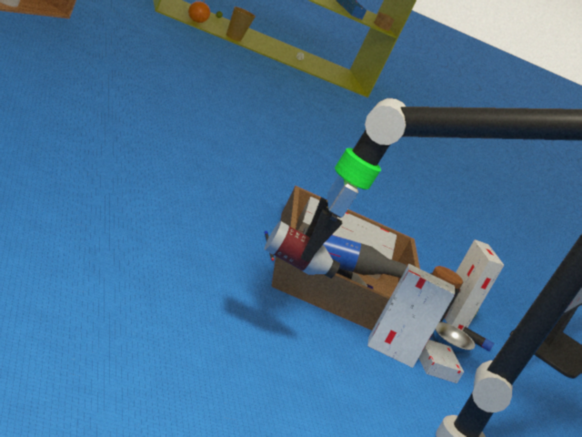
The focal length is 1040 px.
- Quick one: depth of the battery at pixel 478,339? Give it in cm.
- 218 centimeters
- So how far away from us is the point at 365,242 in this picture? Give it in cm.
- 221 centimeters
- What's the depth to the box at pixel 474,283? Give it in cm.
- 217 centimeters
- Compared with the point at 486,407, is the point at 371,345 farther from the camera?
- Yep
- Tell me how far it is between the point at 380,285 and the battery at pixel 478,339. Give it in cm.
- 24 centimeters
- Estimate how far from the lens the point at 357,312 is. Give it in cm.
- 201 centimeters
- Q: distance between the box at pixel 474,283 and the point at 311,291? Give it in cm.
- 39 centimeters
